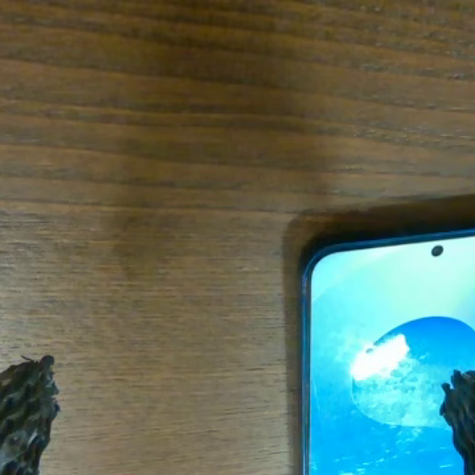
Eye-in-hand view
For the fingers to point straight at the phone at (421, 302), how much horizontal and vertical travel is needed?
right: 48 mm, up: 0 mm
Please estimate how far the phone at (421, 302) lies ahead of the gripper tips along its pointing axis.
around 33 mm
